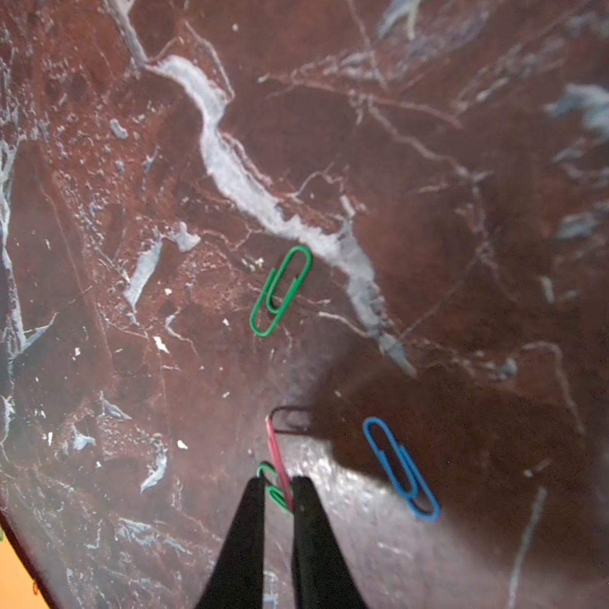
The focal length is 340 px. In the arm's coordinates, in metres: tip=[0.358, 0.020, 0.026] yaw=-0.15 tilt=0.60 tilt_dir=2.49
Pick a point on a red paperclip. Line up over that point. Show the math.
Red paperclip: at (276, 453)
Where the gripper would land: (304, 461)
Error right in the image ≈ -0.011 m
Error up in the image ≈ -0.002 m
Image right, in the arm's axes = (cos(yaw), sin(yaw)) = (cos(-0.15), sin(-0.15)) = (0.989, -0.149)
Image up, in the arm's axes = (-sin(yaw), cos(yaw)) = (0.149, 0.989)
Move = error right × image right + error up × image up = -0.011 × (0.989, -0.149) + (-0.002) × (0.149, 0.989) = (-0.011, 0.000) m
Goal = tip + move = (0.358, 0.020) + (-0.011, 0.000) = (0.347, 0.020) m
Length of the move = √((-0.011)² + 0.000²) = 0.011 m
Lined up to begin with (within 0.02 m)? 0.011 < 0.02, so yes
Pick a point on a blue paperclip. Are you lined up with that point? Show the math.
Blue paperclip: at (400, 470)
Where the gripper would land: (304, 461)
Error right in the image ≈ 0.028 m
Error up in the image ≈ 0.008 m (as if seen from straight overhead; perspective puts the point's pixel below the landing spot)
Image right, in the arm's axes = (cos(yaw), sin(yaw)) = (cos(-0.15), sin(-0.15)) = (0.989, -0.149)
Image up, in the arm's axes = (-sin(yaw), cos(yaw)) = (0.149, 0.989)
Move = error right × image right + error up × image up = 0.028 × (0.989, -0.149) + 0.008 × (0.149, 0.989) = (0.029, 0.004) m
Goal = tip + move = (0.358, 0.020) + (0.029, 0.004) = (0.387, 0.024) m
Length of the move = √(0.029² + 0.004²) = 0.029 m
Lined up (within 0.02 m)? 0.029 ≥ 0.02, so no
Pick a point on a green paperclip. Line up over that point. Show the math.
Green paperclip: at (280, 290)
Where the gripper would land: (304, 461)
Error right in the image ≈ -0.009 m
Error up in the image ≈ 0.050 m
Image right, in the arm's axes = (cos(yaw), sin(yaw)) = (cos(-0.15), sin(-0.15)) = (0.989, -0.149)
Image up, in the arm's axes = (-sin(yaw), cos(yaw)) = (0.149, 0.989)
Move = error right × image right + error up × image up = -0.009 × (0.989, -0.149) + 0.050 × (0.149, 0.989) = (-0.001, 0.051) m
Goal = tip + move = (0.358, 0.020) + (-0.001, 0.051) = (0.357, 0.071) m
Length of the move = √((-0.001)² + 0.051²) = 0.051 m
Lined up to begin with (within 0.02 m)? 0.051 ≥ 0.02, so no
